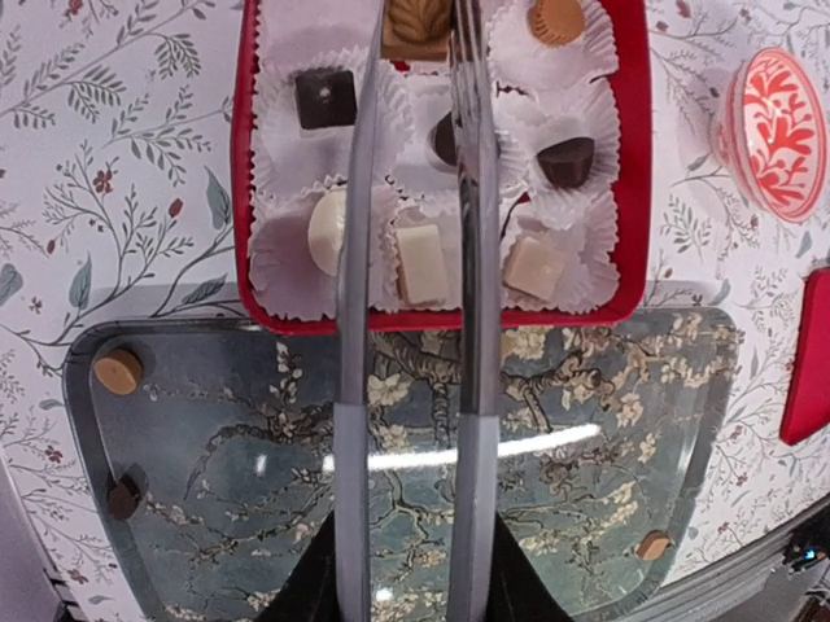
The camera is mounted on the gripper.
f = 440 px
### If the caramel-brown chocolate at (418,23) were put where the dark square at (323,97) is and the dark square at (323,97) where the caramel-brown chocolate at (418,23) is, would the dark square at (323,97) be moving away from the camera?
A: yes
B: no
B

### If the photo were rotated a quarter turn counterclockwise, would the box at (241,195) end up nearer the bottom or top?
A: top
B: bottom
B

